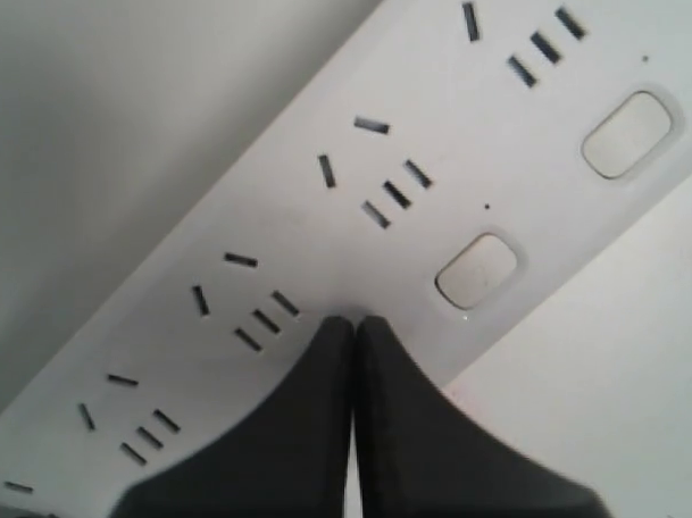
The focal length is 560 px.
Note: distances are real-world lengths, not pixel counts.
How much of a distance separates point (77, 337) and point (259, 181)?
57 millimetres

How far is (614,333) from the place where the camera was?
0.506 feet

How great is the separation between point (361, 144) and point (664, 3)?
63 mm

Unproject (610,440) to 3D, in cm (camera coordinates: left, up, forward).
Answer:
(-7.5, -5.1, 16.4)

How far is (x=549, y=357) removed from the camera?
15.7cm

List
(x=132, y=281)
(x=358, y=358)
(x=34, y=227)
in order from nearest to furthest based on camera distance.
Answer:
(x=358, y=358) < (x=132, y=281) < (x=34, y=227)

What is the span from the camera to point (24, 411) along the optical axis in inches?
5.34

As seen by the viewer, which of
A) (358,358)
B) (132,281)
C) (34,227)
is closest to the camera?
(358,358)

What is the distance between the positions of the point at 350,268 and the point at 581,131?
0.181 feet

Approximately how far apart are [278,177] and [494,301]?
5.4 cm

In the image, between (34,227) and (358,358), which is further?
(34,227)

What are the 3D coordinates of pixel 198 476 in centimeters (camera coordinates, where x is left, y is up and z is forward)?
(1.5, -2.3, 6.0)

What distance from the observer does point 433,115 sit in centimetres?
11.2

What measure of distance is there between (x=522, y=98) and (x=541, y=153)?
0.012m

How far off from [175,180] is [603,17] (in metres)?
0.104

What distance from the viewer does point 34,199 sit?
0.481 feet

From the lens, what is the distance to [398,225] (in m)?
0.119

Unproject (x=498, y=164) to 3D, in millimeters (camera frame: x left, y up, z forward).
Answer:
(-31, 20, 115)

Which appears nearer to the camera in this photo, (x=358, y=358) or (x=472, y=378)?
(x=358, y=358)

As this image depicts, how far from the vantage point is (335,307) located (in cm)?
12.4

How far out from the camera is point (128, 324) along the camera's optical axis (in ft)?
0.418

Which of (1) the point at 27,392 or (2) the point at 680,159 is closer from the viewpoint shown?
(2) the point at 680,159

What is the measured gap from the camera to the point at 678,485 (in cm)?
16.8
